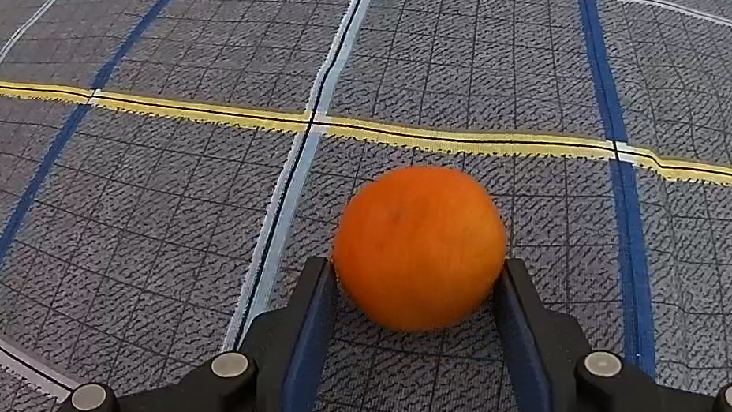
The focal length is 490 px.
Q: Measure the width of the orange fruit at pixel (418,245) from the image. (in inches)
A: 1.5 in
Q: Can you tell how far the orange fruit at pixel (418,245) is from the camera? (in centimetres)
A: 10.0 cm
